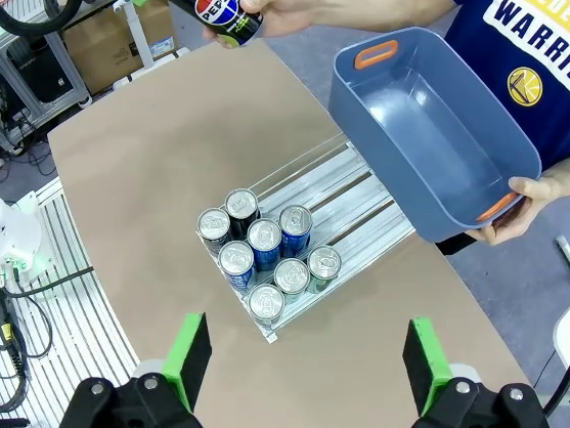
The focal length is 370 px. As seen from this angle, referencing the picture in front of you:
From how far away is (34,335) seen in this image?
2.361ft

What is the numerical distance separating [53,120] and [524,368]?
2.826 meters

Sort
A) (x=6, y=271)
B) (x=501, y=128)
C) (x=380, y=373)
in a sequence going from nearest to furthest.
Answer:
(x=501, y=128)
(x=380, y=373)
(x=6, y=271)

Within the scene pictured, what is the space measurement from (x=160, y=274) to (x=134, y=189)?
191mm

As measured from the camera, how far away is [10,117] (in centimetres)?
155.8

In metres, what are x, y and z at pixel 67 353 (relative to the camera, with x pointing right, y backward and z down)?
(-0.512, -0.712, 0.319)

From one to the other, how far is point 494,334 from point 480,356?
0.188ft

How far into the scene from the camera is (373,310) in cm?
64.4

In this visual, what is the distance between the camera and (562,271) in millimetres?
1621

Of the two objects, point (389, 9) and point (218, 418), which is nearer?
point (389, 9)

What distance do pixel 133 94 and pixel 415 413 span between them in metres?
0.920

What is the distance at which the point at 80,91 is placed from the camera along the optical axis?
1.680m

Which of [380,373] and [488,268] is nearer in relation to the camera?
[380,373]

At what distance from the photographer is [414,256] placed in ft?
2.245

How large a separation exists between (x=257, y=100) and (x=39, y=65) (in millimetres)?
1701

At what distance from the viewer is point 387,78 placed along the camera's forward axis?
542 millimetres

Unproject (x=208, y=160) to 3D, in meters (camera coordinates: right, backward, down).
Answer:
(-0.159, -0.749, -0.111)

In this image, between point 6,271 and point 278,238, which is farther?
point 6,271

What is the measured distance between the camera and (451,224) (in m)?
0.391

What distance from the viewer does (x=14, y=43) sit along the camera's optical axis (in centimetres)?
156.7

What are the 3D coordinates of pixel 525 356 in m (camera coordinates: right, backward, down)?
(1.190, -1.460, 0.706)

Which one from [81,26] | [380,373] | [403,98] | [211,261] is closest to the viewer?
[403,98]

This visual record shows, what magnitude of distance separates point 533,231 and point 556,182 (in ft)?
5.303
